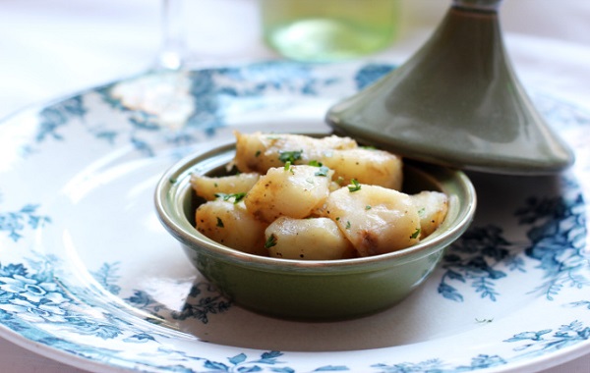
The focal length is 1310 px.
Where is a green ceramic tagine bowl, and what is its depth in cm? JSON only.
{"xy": [302, 275], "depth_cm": 47.1}
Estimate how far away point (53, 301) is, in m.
0.490
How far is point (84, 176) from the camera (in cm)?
60.9
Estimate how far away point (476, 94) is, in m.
0.582
